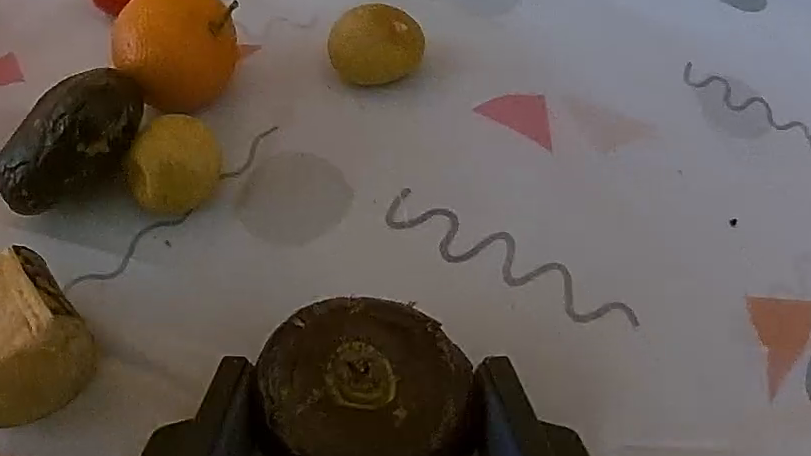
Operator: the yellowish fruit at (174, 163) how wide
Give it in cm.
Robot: roughly 2.5 centimeters
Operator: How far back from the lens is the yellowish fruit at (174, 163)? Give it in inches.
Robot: roughly 5.6 inches
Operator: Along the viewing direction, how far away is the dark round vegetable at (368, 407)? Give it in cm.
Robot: roughly 9.9 centimeters
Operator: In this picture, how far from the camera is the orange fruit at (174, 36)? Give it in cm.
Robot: roughly 16.3 centimeters
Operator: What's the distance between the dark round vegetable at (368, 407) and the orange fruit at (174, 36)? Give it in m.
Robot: roughly 0.116 meters
